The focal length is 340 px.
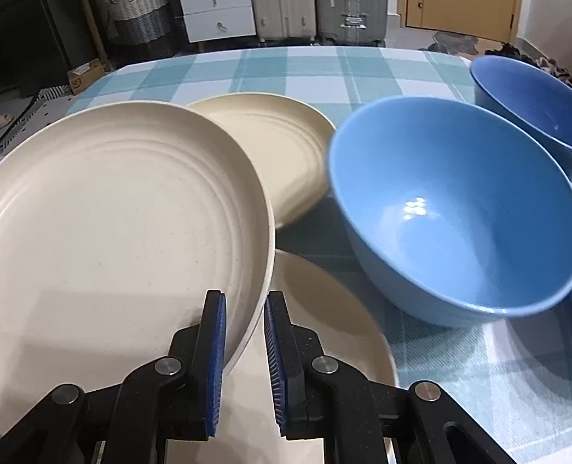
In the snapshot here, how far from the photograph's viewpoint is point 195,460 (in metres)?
0.158

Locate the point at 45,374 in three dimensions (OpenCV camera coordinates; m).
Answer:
(-0.128, 0.082, 0.136)

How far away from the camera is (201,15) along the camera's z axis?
4.908 feet

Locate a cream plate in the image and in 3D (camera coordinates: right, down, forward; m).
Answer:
(112, 235), at (-0.105, 0.003, 0.184)

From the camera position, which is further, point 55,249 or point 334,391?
point 55,249

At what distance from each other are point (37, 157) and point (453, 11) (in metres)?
2.632

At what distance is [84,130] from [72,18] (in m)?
2.099

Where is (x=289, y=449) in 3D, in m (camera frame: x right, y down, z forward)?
(0.006, 0.124, 0.162)

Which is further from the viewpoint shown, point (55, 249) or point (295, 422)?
point (55, 249)

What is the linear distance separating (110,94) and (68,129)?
0.299 m

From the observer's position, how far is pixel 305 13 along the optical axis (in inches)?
58.52

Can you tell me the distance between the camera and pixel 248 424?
0.569 ft

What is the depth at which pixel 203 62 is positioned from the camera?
1.600 feet

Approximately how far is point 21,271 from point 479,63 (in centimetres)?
44.8

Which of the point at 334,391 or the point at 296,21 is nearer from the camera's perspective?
the point at 334,391

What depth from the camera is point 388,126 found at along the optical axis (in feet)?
0.749

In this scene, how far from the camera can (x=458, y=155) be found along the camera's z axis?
0.798 ft

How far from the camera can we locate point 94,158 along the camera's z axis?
21.1cm
